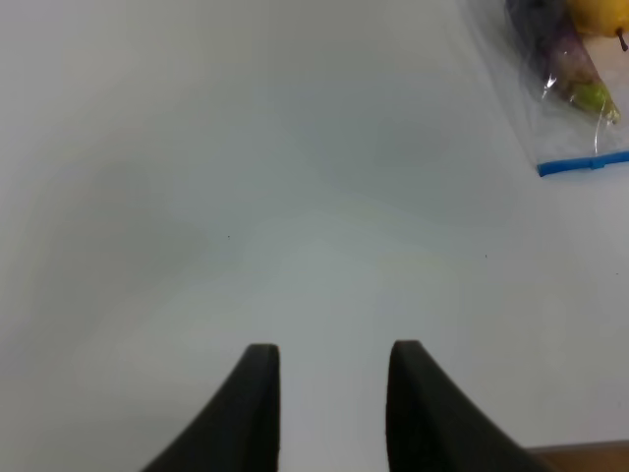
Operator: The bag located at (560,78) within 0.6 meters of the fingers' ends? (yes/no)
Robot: Yes
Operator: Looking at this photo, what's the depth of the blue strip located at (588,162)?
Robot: Around 0.434 meters
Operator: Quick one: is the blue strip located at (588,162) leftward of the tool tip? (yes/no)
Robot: No
